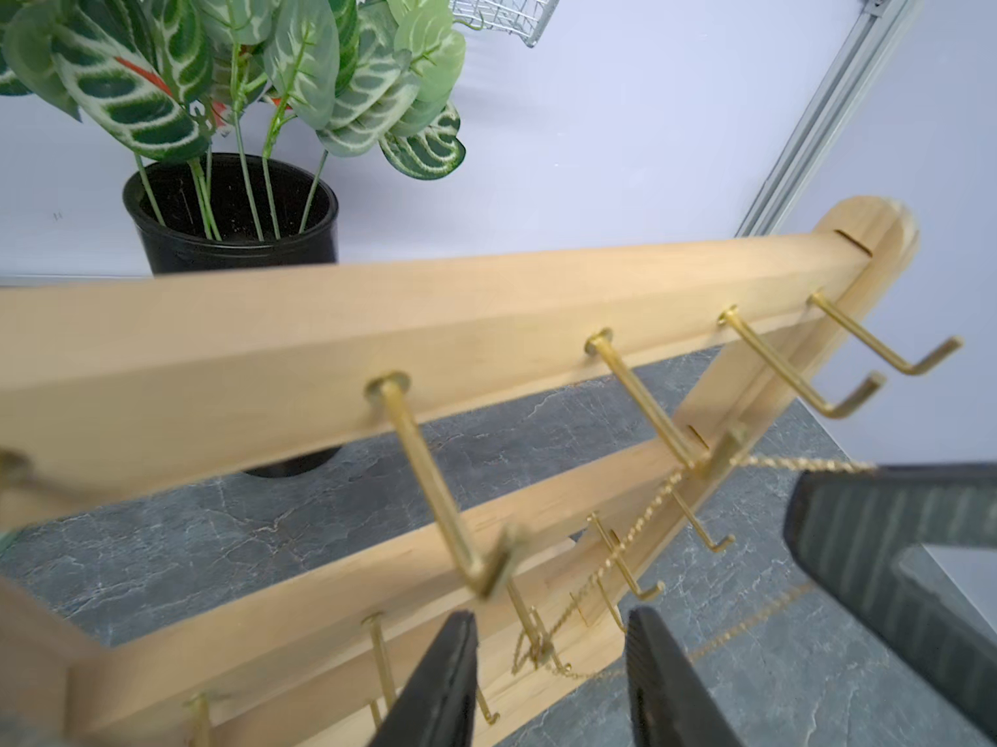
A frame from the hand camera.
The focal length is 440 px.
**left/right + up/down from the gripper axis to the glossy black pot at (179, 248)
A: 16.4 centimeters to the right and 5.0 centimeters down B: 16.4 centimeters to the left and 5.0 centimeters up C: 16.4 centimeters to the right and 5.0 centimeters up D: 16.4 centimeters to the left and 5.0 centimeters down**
B: 16.4 centimeters to the left and 5.0 centimeters up

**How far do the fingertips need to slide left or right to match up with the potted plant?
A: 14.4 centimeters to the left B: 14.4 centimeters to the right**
A: 14.4 centimeters to the left

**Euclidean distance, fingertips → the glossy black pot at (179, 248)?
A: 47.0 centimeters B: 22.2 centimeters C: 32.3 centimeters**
B: 22.2 centimeters

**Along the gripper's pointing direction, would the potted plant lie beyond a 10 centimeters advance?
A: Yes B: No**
A: Yes

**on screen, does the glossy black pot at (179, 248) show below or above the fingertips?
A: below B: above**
B: above

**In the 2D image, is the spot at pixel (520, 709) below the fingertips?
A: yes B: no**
A: yes

